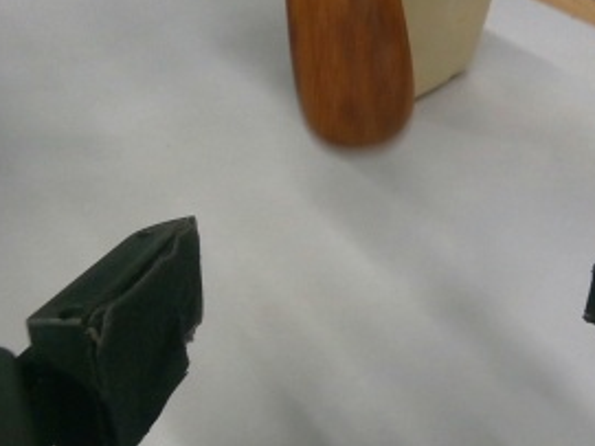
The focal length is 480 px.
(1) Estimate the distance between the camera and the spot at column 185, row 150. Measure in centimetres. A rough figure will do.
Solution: 26
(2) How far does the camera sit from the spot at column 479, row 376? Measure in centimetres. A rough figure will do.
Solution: 18
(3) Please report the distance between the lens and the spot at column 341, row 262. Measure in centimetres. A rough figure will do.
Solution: 21
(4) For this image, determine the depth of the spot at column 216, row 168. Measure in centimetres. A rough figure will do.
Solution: 25
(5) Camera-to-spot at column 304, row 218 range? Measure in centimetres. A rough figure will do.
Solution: 23
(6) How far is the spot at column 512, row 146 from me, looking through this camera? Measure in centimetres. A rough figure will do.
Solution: 26
